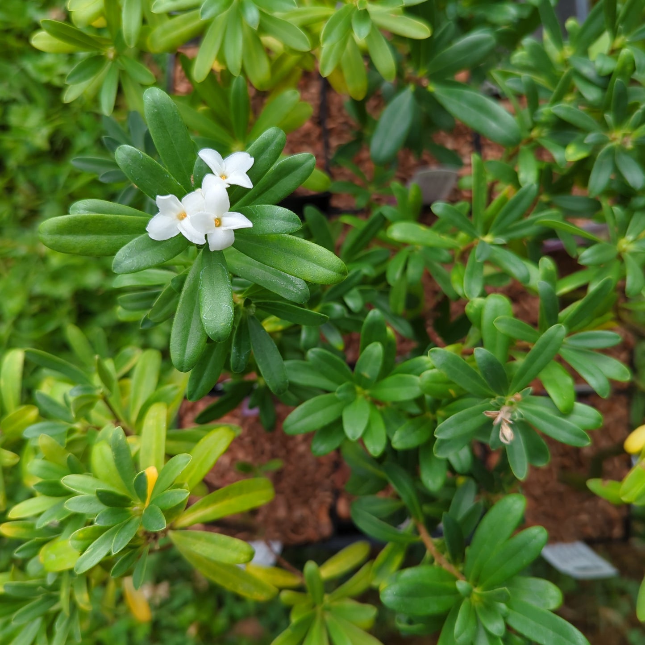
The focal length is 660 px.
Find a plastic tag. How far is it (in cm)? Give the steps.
Position in the image: (578, 561)
Endpoints: (542, 549), (617, 574)
Size in the image = √((617 - 542)² + (574 - 549)²) = 79 px
Physical size ≈ 4.4 cm
Depth = focal length · physical size / size in the image = 660 · 4.4 / 79 = 36.8 cm
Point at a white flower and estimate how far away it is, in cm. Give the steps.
Position in the image: (218, 218)
Endpoints: (213, 182), (224, 248)
Size in the image = √((224 - 213)² + (248 - 182)²) = 67 px
Physical size ≈ 1.8 cm
Depth = focal length · physical size / size in the image = 660 · 1.8 / 67 = 17.7 cm
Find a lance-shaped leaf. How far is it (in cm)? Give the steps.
Position in the image: (90, 233)
Endpoints: (40, 237), (144, 230)
Size in the image = √((144 - 40)² + (237 - 230)²) = 104 px
Physical size ≈ 3.0 cm
Depth = focal length · physical size / size in the image = 660 · 3.0 / 104 = 19.0 cm
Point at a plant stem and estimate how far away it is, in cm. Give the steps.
Position in the image: (436, 552)
Endpoints: (414, 522), (459, 579)
Size in the image = √((459 - 414)² + (579 - 522)²) = 73 px
Physical size ≈ 2.8 cm
Depth = focal length · physical size / size in the image = 660 · 2.8 / 73 = 25.3 cm
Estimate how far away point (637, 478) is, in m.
0.223
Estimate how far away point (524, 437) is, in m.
0.237
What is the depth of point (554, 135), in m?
0.273
